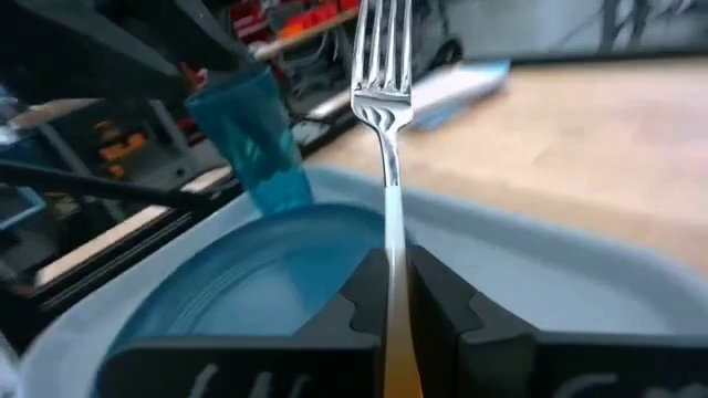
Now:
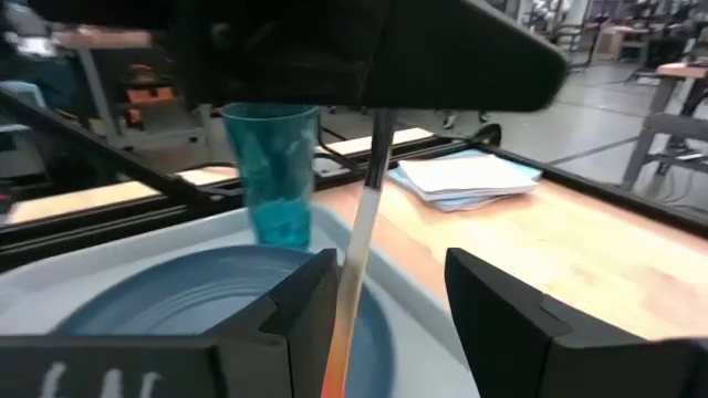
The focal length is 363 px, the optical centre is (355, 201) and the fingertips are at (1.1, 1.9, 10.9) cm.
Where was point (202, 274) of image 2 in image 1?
[226, 257]
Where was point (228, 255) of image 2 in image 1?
[243, 234]
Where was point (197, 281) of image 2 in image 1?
[223, 265]
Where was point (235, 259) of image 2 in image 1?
[250, 235]
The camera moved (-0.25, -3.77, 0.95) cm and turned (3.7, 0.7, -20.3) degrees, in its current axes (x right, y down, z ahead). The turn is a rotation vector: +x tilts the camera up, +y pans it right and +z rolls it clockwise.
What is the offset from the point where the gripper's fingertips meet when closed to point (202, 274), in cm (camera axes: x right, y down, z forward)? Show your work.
Same point in image 1: (226, 257)
Lens distortion: small
With the camera's turn undone = (226, 257) rotated by (-3.7, -0.7, 20.3) degrees = (204, 231)
Parallax in y = 231 - 274 = -43 px
Pixels from centre = 231 - 201 = 30 px
Depth = (focal length · move down - pixels from centre · move ahead) / parallax = (363 · (-3.77) - 30 · 0.95) / (-43) = (-1368.51 - 28.5) / (-43) = -1397.01 / (-43) = 32.5 cm
Right of the camera = (x - centre x) · depth / focal length = (202 - 355) · 32.5 / 363 = -13.7 cm
Down from the camera = (y - centre y) · depth / focal length = (274 - 201) · 32.5 / 363 = 6.5 cm
From the fingertips = (right, down, depth) - fingertips = (-13.7, 6.5, 32.5) - (1.1, 1.9, 10.9) = (-14.8, 4.6, 21.6) cm
If I closed now, would that point be between the fingertips? no
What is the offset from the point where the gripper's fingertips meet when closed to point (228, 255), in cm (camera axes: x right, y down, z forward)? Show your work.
Same point in image 1: (243, 234)
Lens distortion: small
With the camera's turn undone = (243, 234) rotated by (-3.7, -0.7, 20.3) degrees = (229, 215)
Parallax in y = 215 - 255 = -40 px
Pixels from centre = 215 - 201 = 14 px
Depth = (focal length · move down - pixels from centre · move ahead) / parallax = (363 · (-3.77) - 14 · 0.95) / (-40) = (-1368.51 - 13.3) / (-40) = -1381.81 / (-40) = 34.5 cm
Right of the camera = (x - centre x) · depth / focal length = (228 - 355) · 34.5 / 363 = -12.1 cm
Down from the camera = (y - centre y) · depth / focal length = (255 - 201) · 34.5 / 363 = 5.1 cm
From the fingertips = (right, down, depth) - fingertips = (-12.1, 5.1, 34.5) - (1.1, 1.9, 10.9) = (-13.2, 3.2, 23.6) cm
If I closed now, would that point be between the fingertips? no
